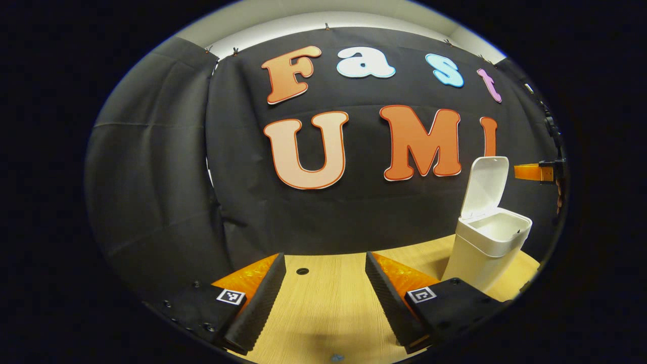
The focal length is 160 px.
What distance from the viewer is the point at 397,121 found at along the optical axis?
1.569ft

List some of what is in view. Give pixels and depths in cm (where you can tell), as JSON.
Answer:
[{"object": "pale wood-grain table", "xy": [328, 303], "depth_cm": 39.3}, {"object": "black cloth wall", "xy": [151, 176]}, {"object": "bin", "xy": [488, 247]}]

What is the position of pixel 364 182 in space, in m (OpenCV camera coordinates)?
(0.146, -0.011, 0.573)

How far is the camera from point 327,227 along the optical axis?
65.3cm

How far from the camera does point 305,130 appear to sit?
0.561 m

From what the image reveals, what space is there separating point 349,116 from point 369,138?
11.5 cm

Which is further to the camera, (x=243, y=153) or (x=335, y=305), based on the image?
(x=243, y=153)

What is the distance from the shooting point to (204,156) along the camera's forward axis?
1.855 ft

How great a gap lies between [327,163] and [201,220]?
1.882 feet

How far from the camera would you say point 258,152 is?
0.640 m

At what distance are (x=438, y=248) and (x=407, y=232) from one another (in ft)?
0.671

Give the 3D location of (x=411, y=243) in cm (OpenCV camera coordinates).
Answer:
(40.6, 31.0, 63.3)

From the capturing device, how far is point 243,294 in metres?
0.068

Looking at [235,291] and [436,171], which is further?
[436,171]

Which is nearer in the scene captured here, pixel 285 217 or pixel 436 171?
pixel 436 171

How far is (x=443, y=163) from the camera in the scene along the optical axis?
49.1 cm

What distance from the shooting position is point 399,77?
1.425 ft

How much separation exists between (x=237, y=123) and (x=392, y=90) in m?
0.646
